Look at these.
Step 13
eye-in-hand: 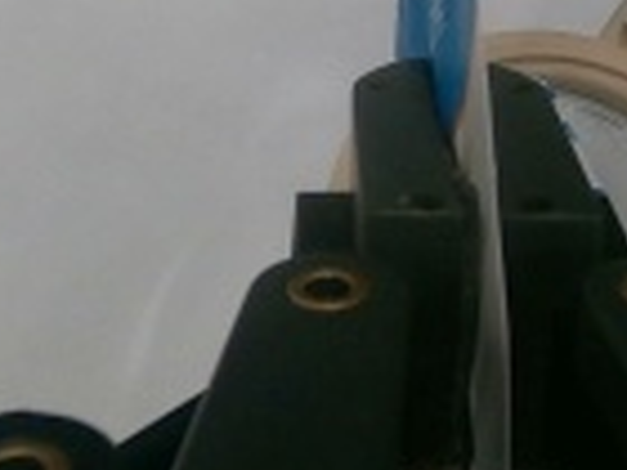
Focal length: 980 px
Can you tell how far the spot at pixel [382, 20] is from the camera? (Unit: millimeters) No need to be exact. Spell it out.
Two hundred seventy-seven millimetres.
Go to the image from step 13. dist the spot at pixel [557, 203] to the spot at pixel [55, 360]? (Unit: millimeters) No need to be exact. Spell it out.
One hundred seventy-nine millimetres.
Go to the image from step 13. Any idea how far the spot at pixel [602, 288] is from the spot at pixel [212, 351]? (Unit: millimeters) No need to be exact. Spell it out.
One hundred seventy-six millimetres.
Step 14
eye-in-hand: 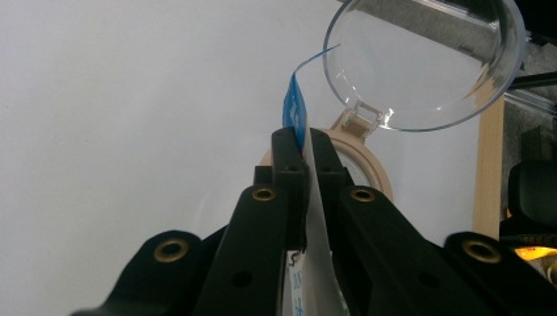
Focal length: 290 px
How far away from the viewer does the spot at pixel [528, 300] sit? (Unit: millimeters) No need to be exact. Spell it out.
Fifty millimetres.
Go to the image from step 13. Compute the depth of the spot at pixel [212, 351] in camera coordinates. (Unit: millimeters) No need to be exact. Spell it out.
Two hundred forty-six millimetres.
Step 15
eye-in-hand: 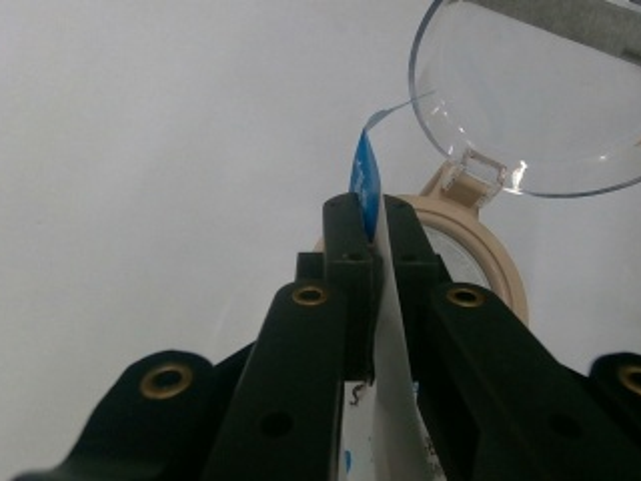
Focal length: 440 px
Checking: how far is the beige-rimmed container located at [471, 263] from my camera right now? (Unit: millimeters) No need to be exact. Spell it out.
One hundred fifty-eight millimetres.
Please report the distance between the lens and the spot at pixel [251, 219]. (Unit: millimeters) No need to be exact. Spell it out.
Two hundred forty-eight millimetres.
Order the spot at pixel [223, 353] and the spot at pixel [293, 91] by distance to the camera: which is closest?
The spot at pixel [223, 353].
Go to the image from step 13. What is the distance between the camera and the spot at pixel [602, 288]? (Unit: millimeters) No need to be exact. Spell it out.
Seventy-eight millimetres.
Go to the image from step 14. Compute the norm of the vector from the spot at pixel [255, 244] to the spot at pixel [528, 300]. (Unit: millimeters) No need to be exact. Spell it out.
Fifty millimetres.
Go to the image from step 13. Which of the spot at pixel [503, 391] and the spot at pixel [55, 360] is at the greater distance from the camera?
The spot at pixel [55, 360].
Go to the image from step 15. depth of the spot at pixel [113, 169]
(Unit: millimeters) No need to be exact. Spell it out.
Two hundred forty-eight millimetres.
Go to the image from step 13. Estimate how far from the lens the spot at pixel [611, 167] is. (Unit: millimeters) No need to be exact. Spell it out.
One hundred seventy-seven millimetres.
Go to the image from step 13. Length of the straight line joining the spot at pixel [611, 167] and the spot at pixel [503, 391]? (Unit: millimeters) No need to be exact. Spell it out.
One hundred three millimetres.
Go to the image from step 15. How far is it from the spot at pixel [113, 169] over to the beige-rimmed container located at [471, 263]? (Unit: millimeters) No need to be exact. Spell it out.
Two hundred one millimetres.
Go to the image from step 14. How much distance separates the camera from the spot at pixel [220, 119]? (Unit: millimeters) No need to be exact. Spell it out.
Two hundred sixty-three millimetres.
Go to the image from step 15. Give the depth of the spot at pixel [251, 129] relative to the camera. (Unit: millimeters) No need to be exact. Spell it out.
Two hundred sixty-seven millimetres.
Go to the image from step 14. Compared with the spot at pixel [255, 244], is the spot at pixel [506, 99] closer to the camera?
Nope.
